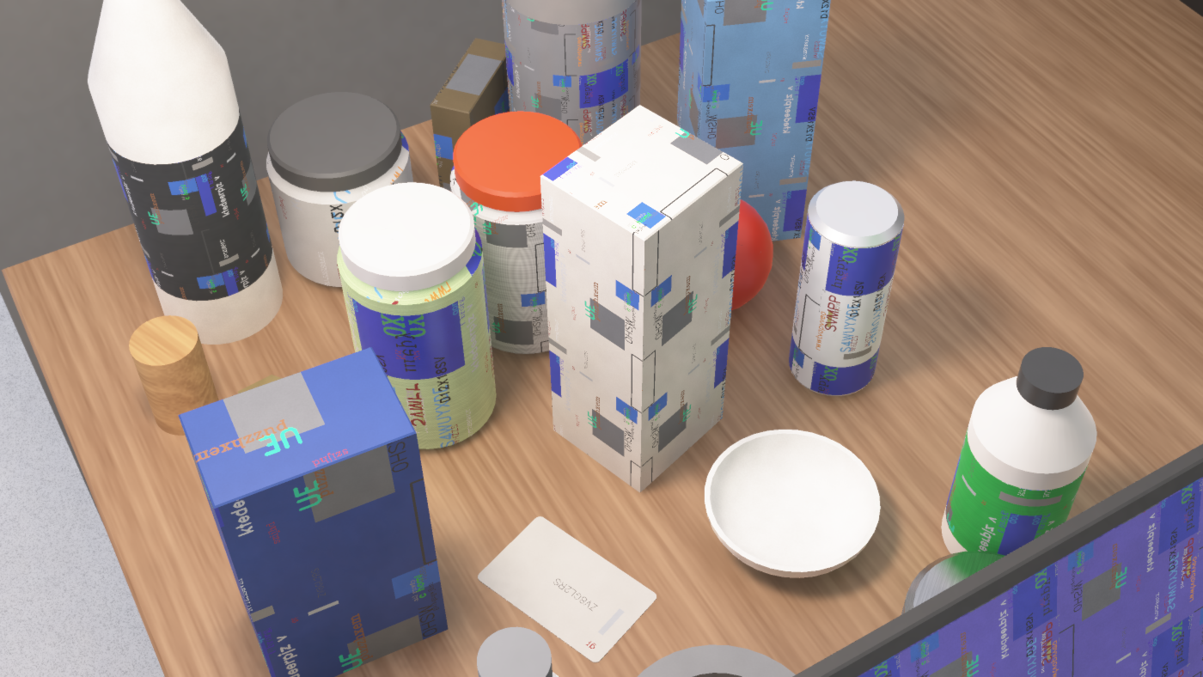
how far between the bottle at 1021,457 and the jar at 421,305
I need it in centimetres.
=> 31.7
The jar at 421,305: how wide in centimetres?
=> 7.6
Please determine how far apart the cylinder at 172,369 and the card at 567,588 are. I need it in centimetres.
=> 25.7
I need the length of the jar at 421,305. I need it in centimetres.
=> 16.0
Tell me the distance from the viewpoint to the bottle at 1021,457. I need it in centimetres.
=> 74.2
